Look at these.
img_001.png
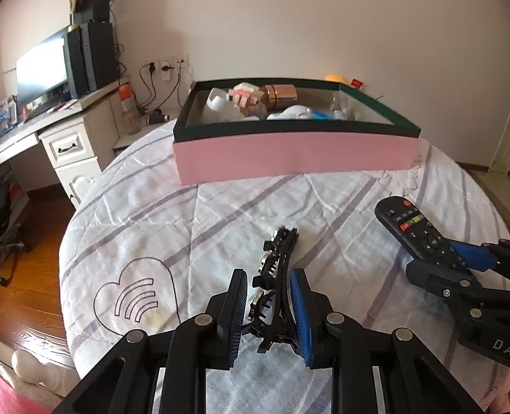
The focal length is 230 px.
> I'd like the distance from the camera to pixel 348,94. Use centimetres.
36 cm, roughly.
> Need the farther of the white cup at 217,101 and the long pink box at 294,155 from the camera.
The white cup is further.
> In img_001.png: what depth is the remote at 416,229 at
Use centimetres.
About 14 cm.
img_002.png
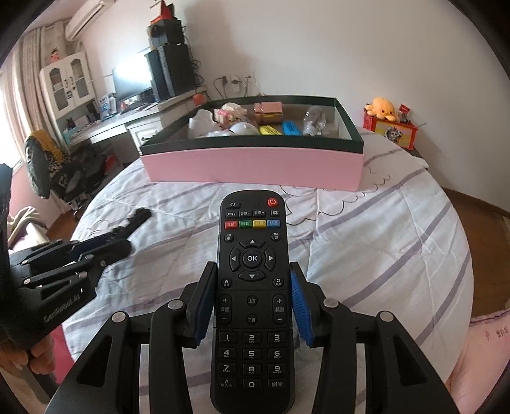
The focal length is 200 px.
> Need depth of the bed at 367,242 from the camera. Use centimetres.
It's 14 cm away.
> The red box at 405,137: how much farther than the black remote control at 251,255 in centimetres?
The gap is 70 cm.
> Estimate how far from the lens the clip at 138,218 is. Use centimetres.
About 17 cm from the camera.
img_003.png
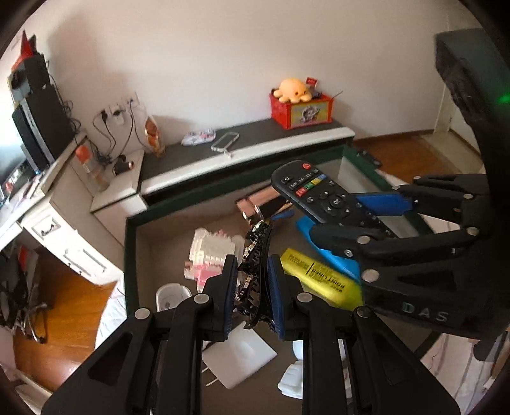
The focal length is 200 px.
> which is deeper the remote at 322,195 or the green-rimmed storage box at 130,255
The green-rimmed storage box is deeper.
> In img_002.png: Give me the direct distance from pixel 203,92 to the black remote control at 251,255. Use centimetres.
My estimate is 143 cm.
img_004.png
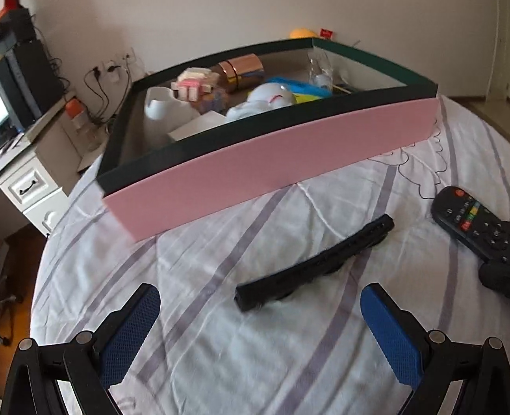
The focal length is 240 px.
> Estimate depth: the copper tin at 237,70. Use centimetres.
About 27 cm from the camera.
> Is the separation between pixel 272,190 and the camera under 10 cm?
No.
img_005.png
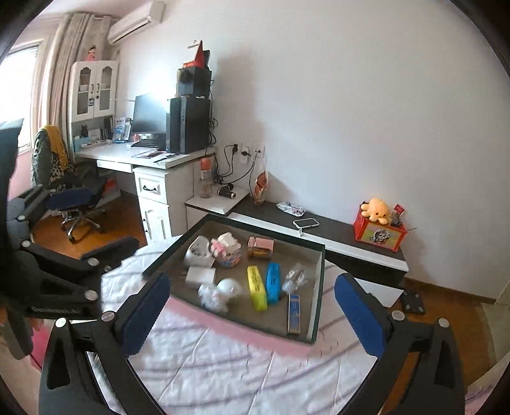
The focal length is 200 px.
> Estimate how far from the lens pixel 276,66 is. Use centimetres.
Around 104 cm.
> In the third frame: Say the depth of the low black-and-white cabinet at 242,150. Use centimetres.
89 cm.
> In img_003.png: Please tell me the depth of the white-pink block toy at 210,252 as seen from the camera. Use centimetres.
Roughly 14 cm from the viewpoint.
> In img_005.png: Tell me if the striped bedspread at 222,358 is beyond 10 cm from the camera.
Yes.
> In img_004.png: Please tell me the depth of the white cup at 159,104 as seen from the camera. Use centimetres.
Looks like 19 cm.
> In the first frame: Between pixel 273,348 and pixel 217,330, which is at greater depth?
I think pixel 273,348.
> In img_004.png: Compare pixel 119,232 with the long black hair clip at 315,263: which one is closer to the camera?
Closer: the long black hair clip at 315,263
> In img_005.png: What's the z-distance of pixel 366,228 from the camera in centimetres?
103 cm from the camera.
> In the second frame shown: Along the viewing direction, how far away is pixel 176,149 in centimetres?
Its depth is about 21 cm.
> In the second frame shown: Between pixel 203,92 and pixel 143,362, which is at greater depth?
Farther: pixel 203,92
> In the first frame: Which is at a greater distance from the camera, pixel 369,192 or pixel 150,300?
I'd go with pixel 369,192.
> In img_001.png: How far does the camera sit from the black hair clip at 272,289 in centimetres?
Close to 12 cm.
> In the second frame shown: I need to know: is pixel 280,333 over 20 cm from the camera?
No.
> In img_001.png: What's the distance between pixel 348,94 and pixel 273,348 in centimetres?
About 41 cm.
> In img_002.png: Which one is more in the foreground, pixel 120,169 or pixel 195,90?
The closer one is pixel 195,90.
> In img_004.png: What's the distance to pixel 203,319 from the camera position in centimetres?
Estimated at 11 cm.
